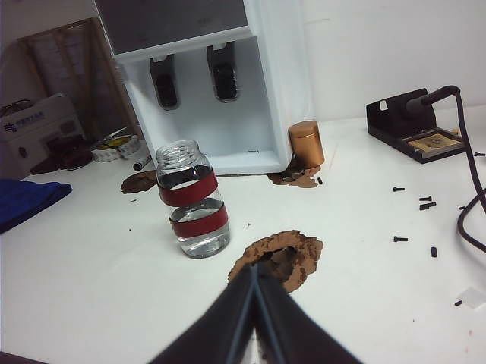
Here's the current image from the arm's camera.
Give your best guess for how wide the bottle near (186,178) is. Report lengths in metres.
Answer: About 0.055 metres
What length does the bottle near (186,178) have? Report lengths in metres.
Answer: About 0.135 metres
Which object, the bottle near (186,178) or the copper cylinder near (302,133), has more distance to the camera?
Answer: The copper cylinder
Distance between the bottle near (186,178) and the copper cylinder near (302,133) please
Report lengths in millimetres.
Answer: About 237 millimetres
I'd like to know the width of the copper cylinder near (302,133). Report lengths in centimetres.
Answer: About 4.3 centimetres
